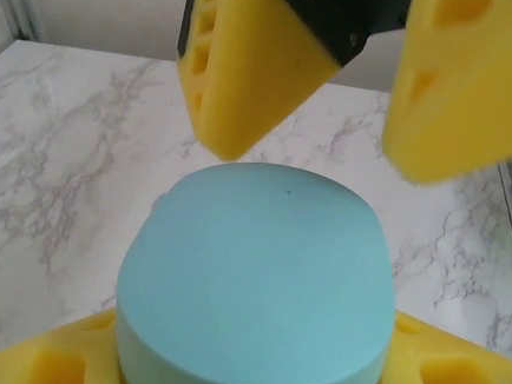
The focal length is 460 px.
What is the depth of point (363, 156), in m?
0.543
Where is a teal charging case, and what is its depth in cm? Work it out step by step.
Pixel: (256, 293)
Edge pixels: (117, 318), (393, 318)
Size in the image = 393 - 117 = 276 px
Actual size ≈ 3.5 cm
Distance = focal length × actual size / size in the image = 460 × 3.5 / 276 = 5.8 cm
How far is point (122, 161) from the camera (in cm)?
52.6
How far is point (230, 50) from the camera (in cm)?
13.6
